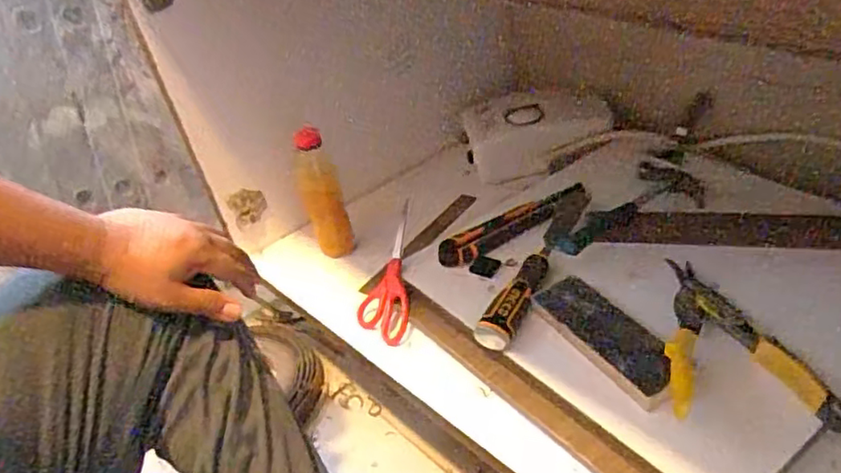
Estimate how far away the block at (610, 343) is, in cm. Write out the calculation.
Opposite edges: (541, 289), (666, 398)
Actual span ~ 16.3 cm
Apparent span = sqrt((666 - 541)**2 + (398 - 289)**2) = 166 px
Focal length ~ 640 px
Depth = focal length * actual span / apparent span = 640 * 16.3 / 166 = 62.8 cm
